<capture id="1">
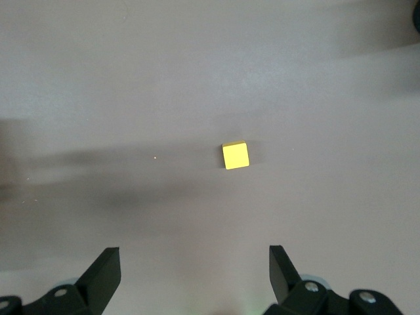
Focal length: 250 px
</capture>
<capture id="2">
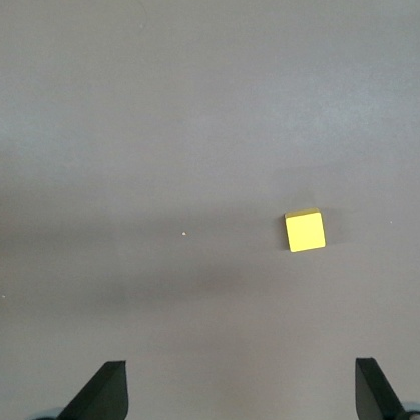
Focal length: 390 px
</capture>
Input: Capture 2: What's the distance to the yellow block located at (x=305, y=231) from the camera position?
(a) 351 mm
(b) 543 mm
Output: b
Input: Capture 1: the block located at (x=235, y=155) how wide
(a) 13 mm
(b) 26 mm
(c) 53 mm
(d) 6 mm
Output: c
